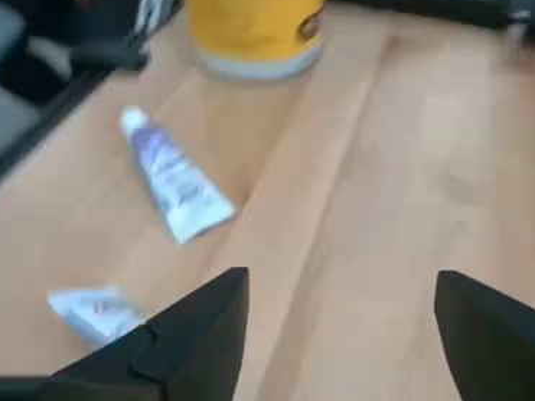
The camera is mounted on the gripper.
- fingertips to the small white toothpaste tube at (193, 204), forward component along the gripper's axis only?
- ~0.158 meters
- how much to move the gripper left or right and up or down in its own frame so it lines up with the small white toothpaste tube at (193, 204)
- left 0.077 meters, down 0.039 meters
